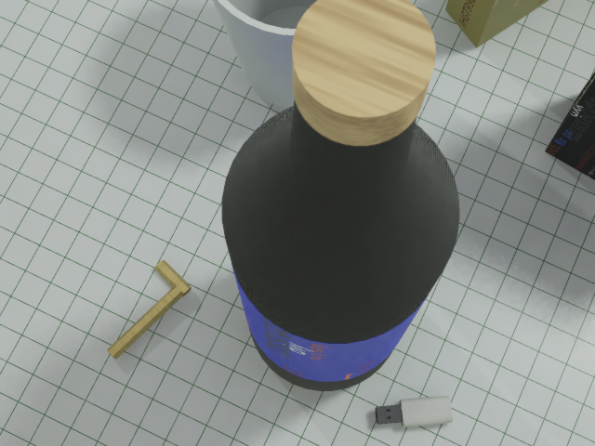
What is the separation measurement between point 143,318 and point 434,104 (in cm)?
18.7

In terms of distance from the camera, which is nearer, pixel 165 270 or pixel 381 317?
pixel 381 317

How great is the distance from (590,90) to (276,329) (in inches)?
7.47

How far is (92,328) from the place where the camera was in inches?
19.55

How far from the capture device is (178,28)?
54.1 cm

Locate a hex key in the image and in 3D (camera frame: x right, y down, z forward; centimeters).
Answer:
(154, 310), at (-7.0, 4.3, 49.3)

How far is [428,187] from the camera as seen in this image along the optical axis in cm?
28.7

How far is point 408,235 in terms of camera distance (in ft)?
0.937

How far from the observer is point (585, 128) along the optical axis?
18.72 inches

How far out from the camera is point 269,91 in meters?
0.508

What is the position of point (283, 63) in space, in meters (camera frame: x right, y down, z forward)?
(-0.007, -0.072, 0.455)

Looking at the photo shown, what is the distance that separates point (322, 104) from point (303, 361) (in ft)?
0.689

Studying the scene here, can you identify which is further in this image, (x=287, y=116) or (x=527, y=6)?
(x=527, y=6)

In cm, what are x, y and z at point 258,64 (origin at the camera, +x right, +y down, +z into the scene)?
(-1.8, -7.4, 46.9)

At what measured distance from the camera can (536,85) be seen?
53.2 cm

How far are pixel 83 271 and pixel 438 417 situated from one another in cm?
18.9

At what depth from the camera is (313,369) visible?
41.4 cm
